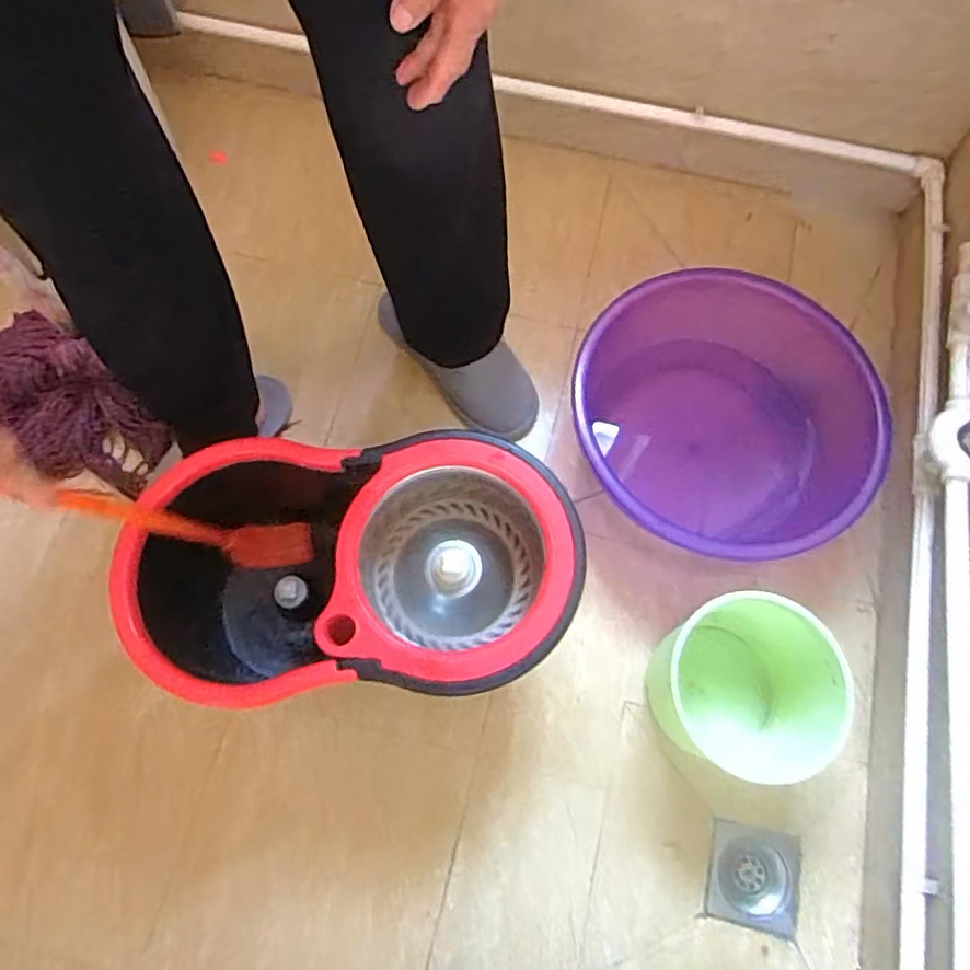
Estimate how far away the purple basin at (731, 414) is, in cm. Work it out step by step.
Edge pixels: (572, 416), (892, 416)
Actual size ≈ 41.6 cm
Apparent size = 892 − 572 = 320 px
Focal length ≈ 670 px
Distance from the camera = focal length × actual size ÷ apparent size = 670 × 41.6 ÷ 320 = 87.1 cm
